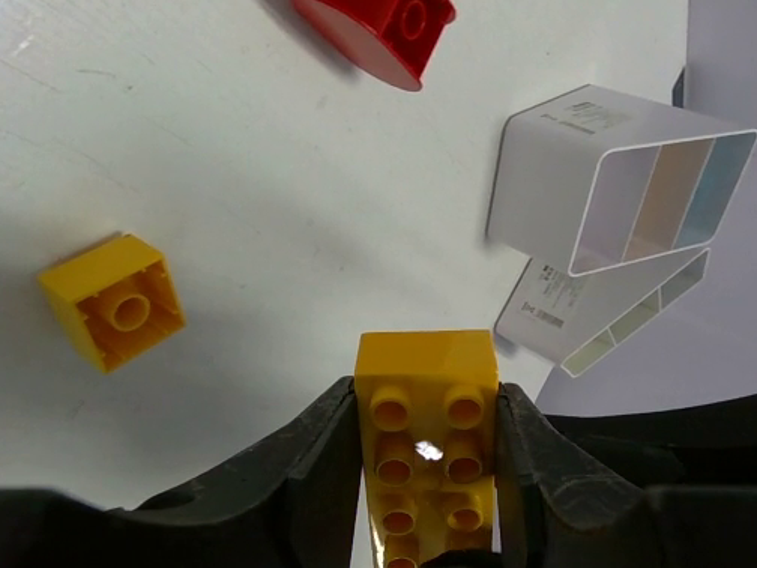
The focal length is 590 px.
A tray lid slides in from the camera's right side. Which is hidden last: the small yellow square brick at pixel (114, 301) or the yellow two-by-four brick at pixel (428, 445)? the small yellow square brick
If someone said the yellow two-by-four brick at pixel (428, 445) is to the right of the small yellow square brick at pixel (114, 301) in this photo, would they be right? yes
